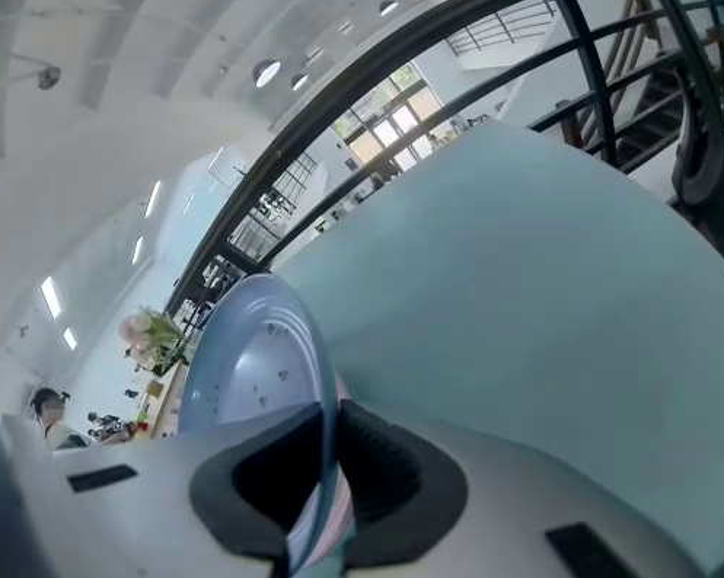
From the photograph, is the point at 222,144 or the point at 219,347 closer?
the point at 219,347

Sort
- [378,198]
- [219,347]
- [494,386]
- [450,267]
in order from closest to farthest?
[494,386] < [219,347] < [450,267] < [378,198]

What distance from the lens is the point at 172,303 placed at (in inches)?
35.80

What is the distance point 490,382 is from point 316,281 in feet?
1.206

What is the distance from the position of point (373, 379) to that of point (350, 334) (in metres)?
0.083

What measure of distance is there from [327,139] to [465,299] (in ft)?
24.583

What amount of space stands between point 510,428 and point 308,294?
397 mm

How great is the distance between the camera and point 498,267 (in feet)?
0.690

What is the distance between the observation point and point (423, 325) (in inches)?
9.13

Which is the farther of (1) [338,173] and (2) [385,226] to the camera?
(1) [338,173]

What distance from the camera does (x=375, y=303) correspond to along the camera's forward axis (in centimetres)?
30.4

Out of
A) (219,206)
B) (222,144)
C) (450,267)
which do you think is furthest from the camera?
(219,206)

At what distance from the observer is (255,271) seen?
32.72 inches

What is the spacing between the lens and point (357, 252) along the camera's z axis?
1.358 feet

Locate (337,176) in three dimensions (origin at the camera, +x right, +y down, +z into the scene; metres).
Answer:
(-0.747, -3.686, 6.726)

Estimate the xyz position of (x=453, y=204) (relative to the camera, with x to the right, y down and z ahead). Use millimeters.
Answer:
(141, -128, 316)

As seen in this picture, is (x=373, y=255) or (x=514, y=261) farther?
(x=373, y=255)

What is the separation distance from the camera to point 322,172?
20.111 ft

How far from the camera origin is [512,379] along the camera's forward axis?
0.150 m

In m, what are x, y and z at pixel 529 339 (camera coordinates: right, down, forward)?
(0.137, 0.040, 0.157)

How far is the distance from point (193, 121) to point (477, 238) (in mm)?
5121

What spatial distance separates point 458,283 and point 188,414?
12.73 inches

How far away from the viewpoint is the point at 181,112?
256.3 cm
